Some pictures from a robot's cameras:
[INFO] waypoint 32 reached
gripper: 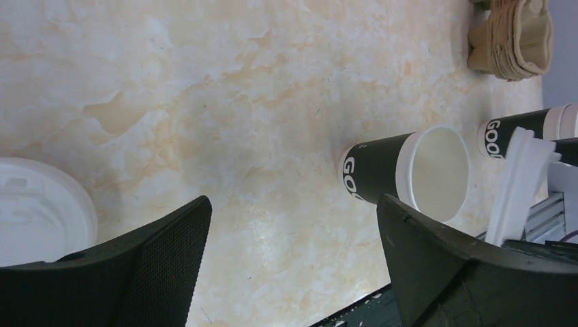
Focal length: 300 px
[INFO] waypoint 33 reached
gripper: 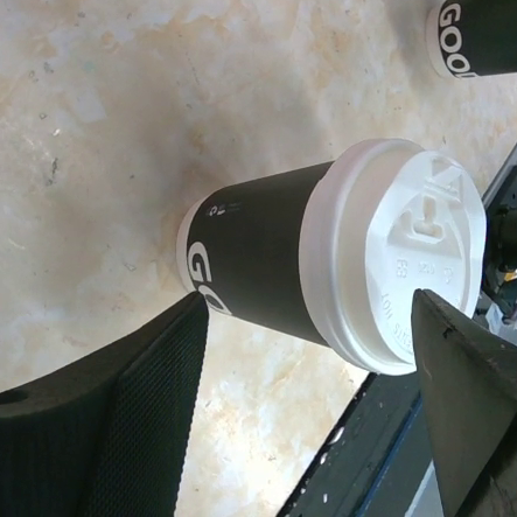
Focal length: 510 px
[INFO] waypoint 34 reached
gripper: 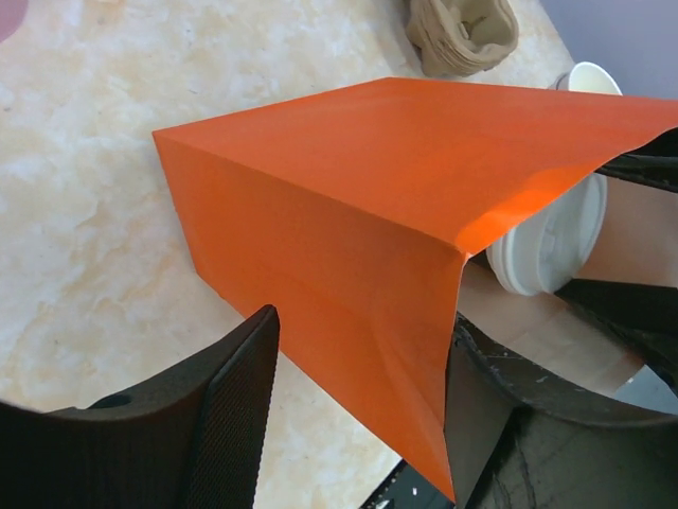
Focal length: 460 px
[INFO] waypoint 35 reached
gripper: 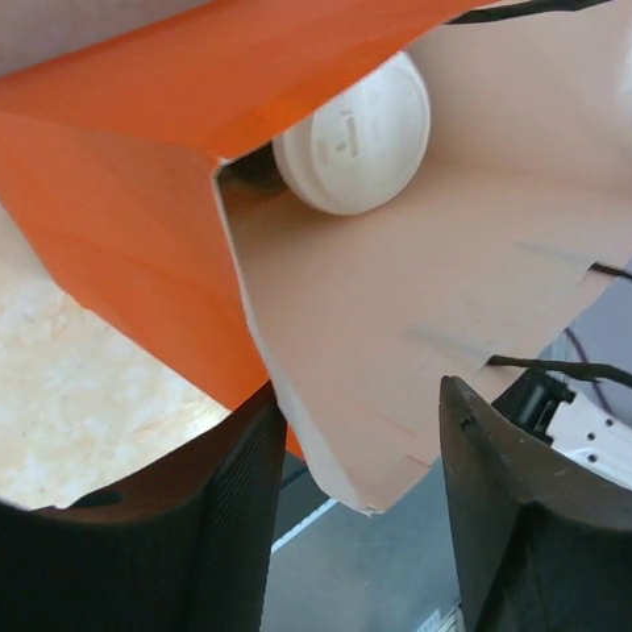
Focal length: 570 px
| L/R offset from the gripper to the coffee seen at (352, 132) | left by 6mm |
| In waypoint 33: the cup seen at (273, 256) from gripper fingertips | 38mm |
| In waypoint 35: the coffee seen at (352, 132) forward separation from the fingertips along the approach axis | 167mm |
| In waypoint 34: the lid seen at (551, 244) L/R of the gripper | right |
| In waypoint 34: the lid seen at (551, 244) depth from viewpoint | 248mm |
